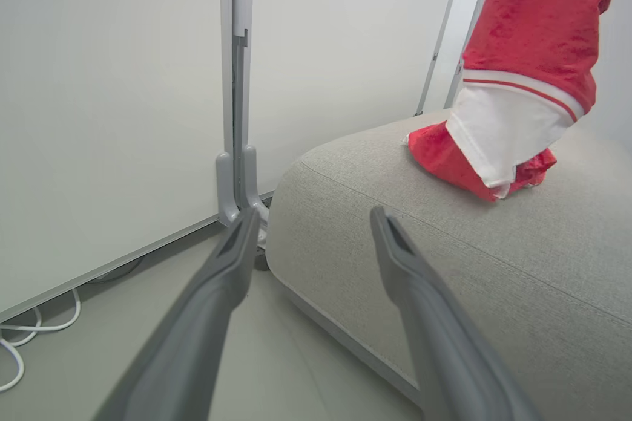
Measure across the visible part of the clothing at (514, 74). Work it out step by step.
Real size: about 14.8 cm
Endpoints: (465, 47), (585, 114)
Size in pixels = sqrt((585 - 465)^2 + (114 - 47)^2) = 137 px
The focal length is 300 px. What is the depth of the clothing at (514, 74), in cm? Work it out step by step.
Distance = focal length * real size / size in pixels = 300 * 14.8 / 137 = 32.4 cm
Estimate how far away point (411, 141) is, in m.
0.46
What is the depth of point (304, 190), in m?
0.45
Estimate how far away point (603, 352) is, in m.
0.25
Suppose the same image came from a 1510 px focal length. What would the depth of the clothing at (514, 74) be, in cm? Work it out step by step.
Distance = focal length * real size / size in pixels = 1510 * 14.8 / 137 = 163.1 cm
